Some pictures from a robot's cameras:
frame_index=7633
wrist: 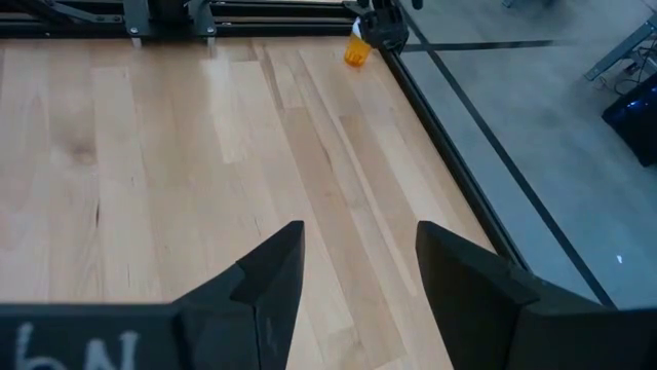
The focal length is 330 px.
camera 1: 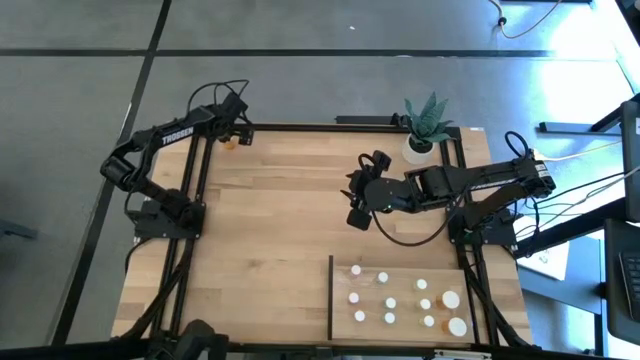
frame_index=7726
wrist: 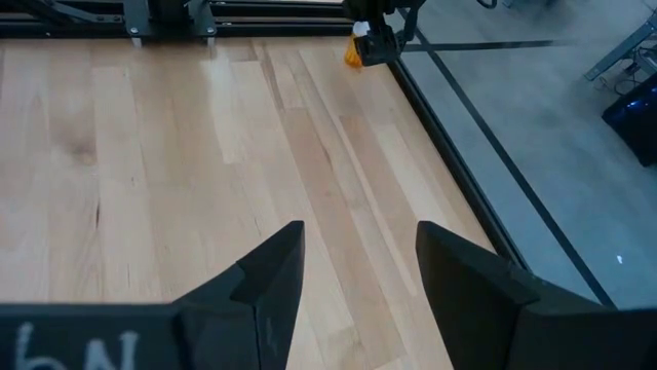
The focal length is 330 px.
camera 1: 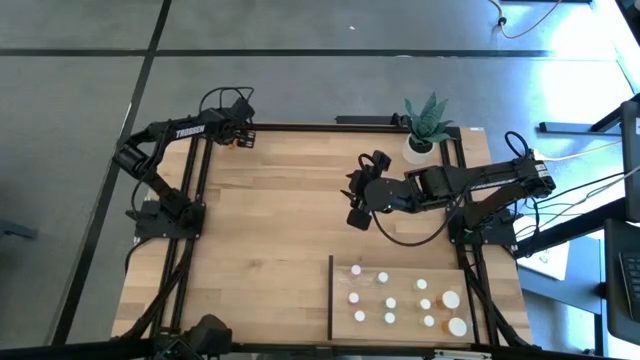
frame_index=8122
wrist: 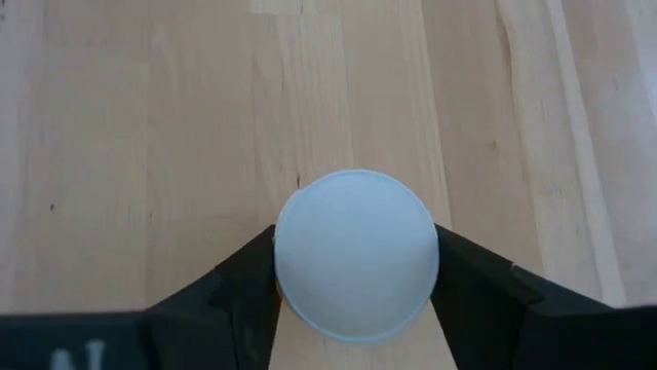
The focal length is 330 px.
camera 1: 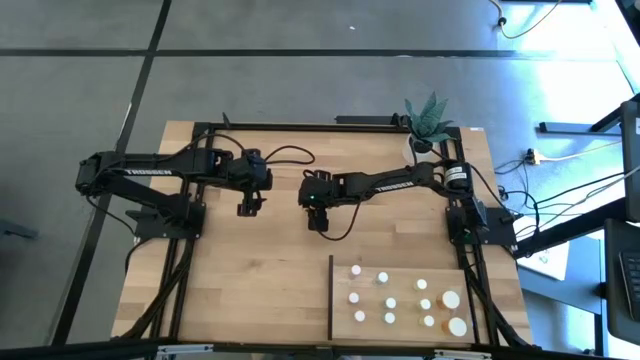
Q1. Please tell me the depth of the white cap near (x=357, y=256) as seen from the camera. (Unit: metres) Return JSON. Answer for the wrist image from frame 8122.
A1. {"result_m": 0.087}

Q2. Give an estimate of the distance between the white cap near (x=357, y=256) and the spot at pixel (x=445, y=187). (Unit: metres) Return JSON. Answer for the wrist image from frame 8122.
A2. {"result_m": 0.097}

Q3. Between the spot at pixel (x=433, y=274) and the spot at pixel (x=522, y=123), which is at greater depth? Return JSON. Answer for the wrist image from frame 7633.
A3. {"result": "spot at pixel (x=522, y=123)"}

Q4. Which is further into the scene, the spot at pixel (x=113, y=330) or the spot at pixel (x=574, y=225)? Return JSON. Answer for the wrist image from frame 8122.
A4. {"result": "spot at pixel (x=574, y=225)"}

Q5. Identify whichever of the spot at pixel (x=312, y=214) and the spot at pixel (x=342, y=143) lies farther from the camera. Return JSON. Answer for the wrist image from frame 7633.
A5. {"result": "spot at pixel (x=342, y=143)"}

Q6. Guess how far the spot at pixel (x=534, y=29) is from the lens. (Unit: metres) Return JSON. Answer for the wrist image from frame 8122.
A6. {"result_m": 0.195}

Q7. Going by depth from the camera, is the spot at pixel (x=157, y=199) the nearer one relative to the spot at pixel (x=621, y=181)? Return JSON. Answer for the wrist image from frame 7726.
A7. {"result": true}

